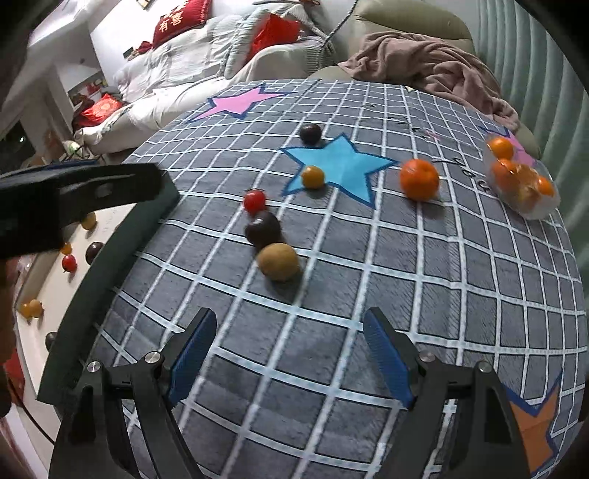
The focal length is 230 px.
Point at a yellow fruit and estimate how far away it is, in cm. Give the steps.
Pixel: (313, 177)
Edges: (300, 177), (324, 177)
Size in pixels = 324 - 300 = 24 px
Real size: about 2.1 cm
Depth = focal length * real size / size in pixels = 230 * 2.1 / 24 = 20.1 cm
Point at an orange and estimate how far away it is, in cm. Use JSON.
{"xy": [419, 179], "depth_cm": 16.2}
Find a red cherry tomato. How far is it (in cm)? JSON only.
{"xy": [254, 201], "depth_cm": 18.6}
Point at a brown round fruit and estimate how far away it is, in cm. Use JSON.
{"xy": [277, 262], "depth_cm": 14.1}
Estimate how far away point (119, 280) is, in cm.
17.4
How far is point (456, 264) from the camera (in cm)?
14.0
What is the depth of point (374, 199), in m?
0.19
